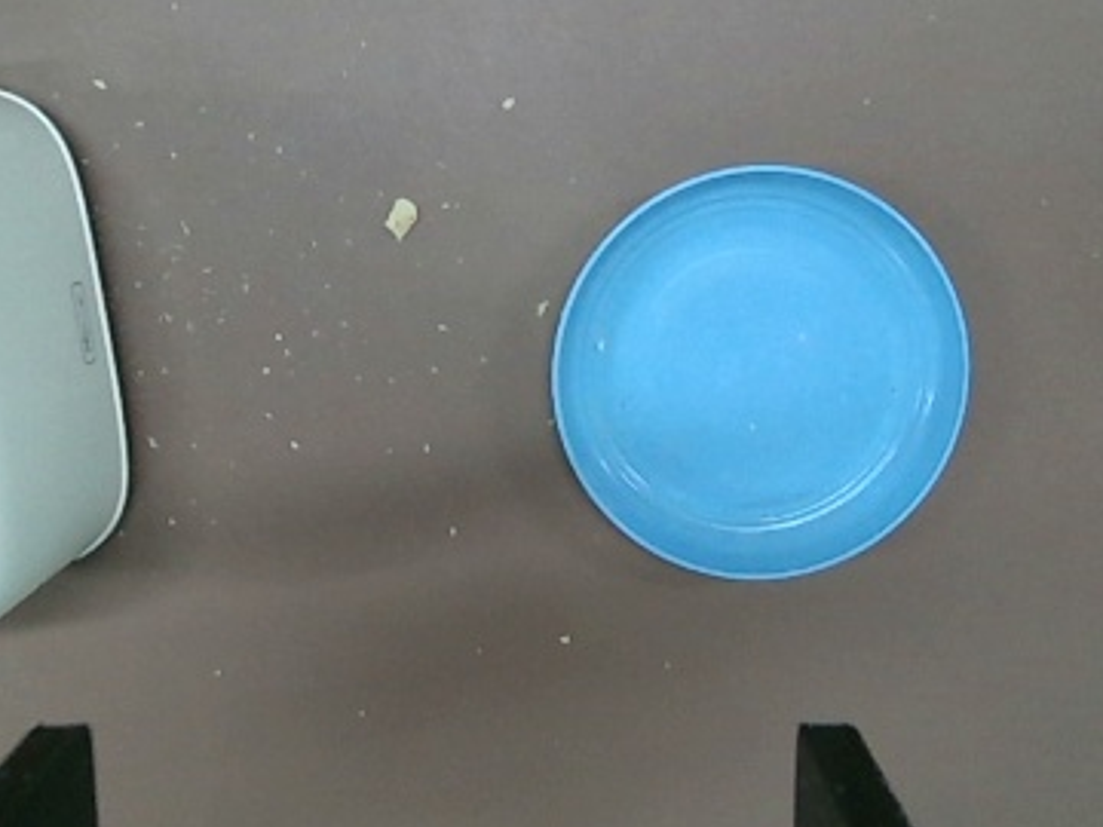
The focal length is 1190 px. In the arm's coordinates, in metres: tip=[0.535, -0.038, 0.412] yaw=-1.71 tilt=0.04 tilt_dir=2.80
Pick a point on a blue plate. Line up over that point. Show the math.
Blue plate: pixel (764, 347)
Where the gripper would land: (510, 321)
Offset right in the image ≈ 0.123 m
Offset up in the image ≈ -0.014 m
Image right, in the arm's axes = (cos(yaw), sin(yaw)) = (cos(-1.71), sin(-1.71)) = (-0.139, -0.990)
Image up, in the arm's axes = (-sin(yaw), cos(yaw)) = (0.990, -0.139)
Move = offset right · image right + offset up · image up = 0.123 · (-0.139, -0.990) + (-0.014) · (0.990, -0.139) = (-0.031, -0.120) m
Goal = tip + move = (0.535, -0.038) + (-0.031, -0.120) = (0.504, -0.158) m
Distance to move = √((-0.031)² + (-0.120)²) = 0.124 m
Lined up before the move (within 0.02 m)? 0.124 ≥ 0.02, so no
